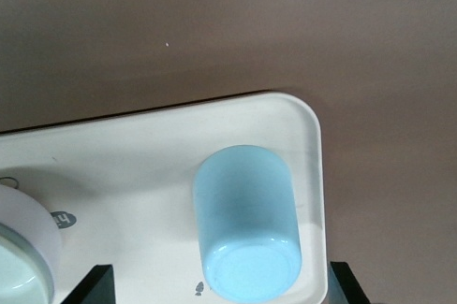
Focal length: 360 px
gripper centering move for the small light blue handleless tumbler	Right 9 mm / up 16 mm
the small light blue handleless tumbler depth	215 mm
